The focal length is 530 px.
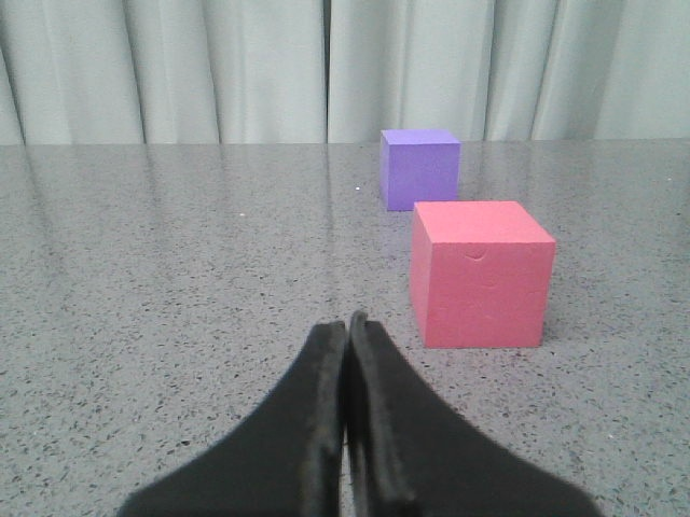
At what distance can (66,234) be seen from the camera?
0.42 meters

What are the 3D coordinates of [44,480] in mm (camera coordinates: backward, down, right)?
(-197, 91, -111)

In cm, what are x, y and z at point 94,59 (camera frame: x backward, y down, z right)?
(-65.8, -21.6, -31.1)

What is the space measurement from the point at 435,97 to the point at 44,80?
0.49 m

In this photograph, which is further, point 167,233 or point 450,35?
point 450,35

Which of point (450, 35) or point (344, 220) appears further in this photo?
point (450, 35)

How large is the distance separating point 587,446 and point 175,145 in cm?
61.8

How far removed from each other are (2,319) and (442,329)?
0.24m

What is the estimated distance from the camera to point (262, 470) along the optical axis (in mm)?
64

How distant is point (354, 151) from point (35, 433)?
1.666ft

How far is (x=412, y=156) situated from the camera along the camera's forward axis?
44.4 cm

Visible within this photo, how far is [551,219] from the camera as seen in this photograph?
17.42 inches

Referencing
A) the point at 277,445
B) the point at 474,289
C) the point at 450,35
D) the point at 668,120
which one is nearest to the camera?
the point at 277,445

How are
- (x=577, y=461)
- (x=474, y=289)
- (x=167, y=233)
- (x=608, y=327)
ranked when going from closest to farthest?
(x=577, y=461)
(x=474, y=289)
(x=608, y=327)
(x=167, y=233)

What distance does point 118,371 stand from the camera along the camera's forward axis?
10.12 inches

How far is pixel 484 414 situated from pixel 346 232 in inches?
8.48

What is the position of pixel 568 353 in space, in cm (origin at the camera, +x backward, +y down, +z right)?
(-26.8, 6.0, 11.2)

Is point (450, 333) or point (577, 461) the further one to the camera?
point (450, 333)

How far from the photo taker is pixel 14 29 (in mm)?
646

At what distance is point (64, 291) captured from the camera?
0.33 meters

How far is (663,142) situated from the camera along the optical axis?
697 millimetres

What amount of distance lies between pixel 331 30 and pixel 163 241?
15.06 inches

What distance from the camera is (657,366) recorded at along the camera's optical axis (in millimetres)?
258
